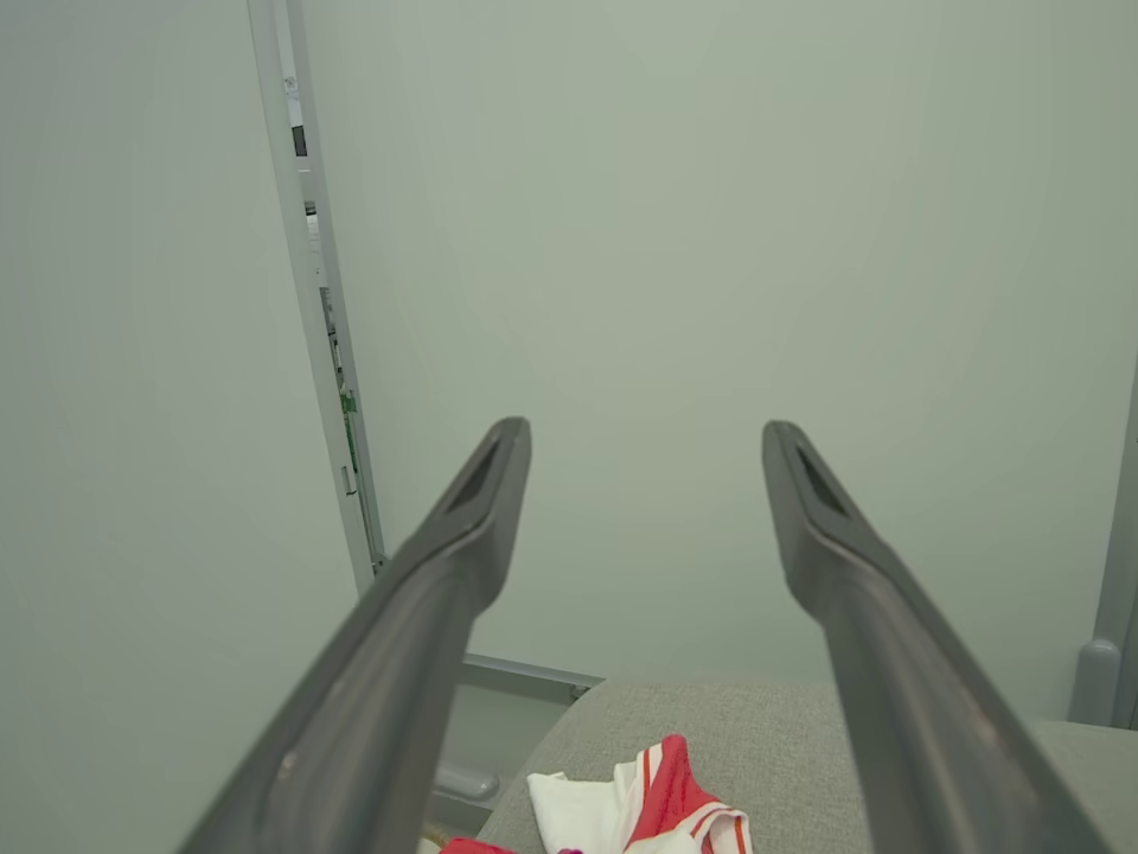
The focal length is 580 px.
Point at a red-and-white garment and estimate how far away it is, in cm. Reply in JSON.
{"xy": [644, 814], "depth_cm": 29.2}
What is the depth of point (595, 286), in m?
0.700
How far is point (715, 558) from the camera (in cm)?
73.5
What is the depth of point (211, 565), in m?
0.518
